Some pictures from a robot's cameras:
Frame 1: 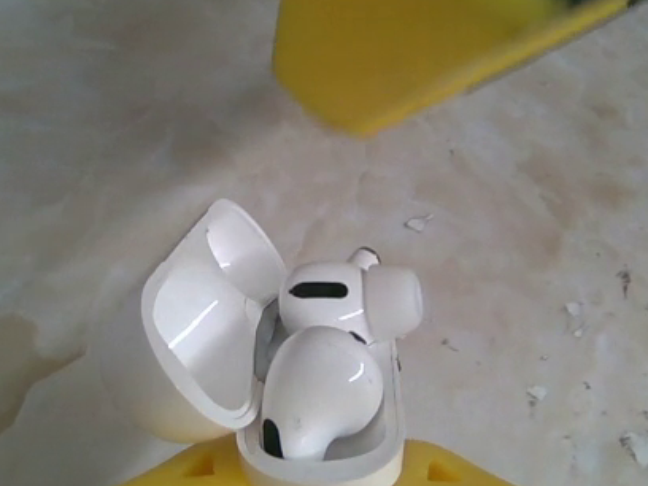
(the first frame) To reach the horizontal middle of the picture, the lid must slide right.
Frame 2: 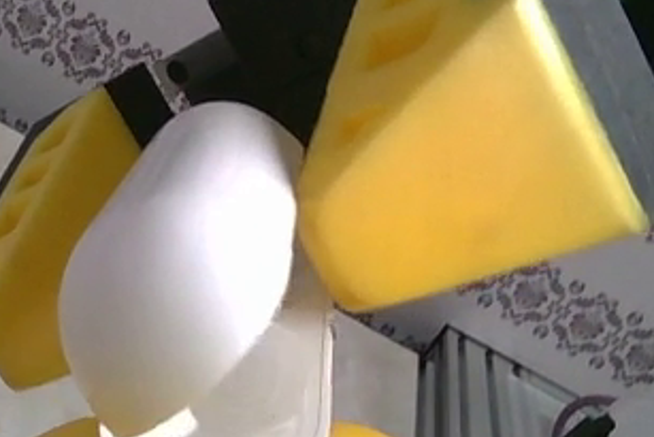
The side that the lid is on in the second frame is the left.
